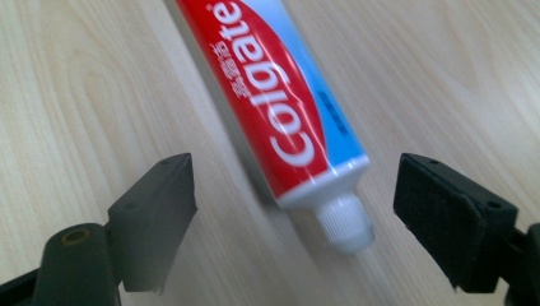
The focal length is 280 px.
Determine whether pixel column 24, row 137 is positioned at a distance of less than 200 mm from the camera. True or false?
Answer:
True.
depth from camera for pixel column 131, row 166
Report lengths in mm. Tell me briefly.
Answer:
Roughly 119 mm from the viewpoint.
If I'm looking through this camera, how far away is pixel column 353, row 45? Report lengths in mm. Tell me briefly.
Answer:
Roughly 142 mm.
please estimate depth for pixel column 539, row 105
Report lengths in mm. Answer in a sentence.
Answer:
Pixel column 539, row 105 sits about 144 mm away.
